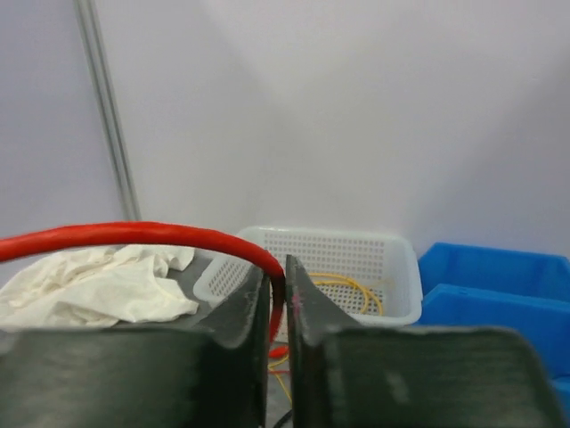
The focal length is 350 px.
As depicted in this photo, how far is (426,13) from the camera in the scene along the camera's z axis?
21.03 inches

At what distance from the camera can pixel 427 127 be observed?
593 mm

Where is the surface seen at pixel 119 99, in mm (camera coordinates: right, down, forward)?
(-382, -269, 807)

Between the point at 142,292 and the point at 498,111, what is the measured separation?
70.0 cm

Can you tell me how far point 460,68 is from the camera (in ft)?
1.785

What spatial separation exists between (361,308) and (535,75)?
463 millimetres

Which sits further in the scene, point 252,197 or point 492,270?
point 252,197

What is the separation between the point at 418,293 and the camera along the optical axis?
513 millimetres

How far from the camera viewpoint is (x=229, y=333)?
71 mm

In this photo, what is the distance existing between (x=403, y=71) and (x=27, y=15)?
69.7cm

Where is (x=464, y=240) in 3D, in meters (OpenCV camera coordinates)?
(0.335, 0.047, 0.640)

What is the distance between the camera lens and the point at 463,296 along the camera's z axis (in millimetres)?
494

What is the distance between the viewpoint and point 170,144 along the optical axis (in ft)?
2.629

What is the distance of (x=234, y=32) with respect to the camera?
65.2 cm

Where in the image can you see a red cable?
(151, 235)

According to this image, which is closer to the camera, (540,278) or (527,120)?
(527,120)

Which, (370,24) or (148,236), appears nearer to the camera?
(148,236)

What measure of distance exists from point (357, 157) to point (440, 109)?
0.528ft
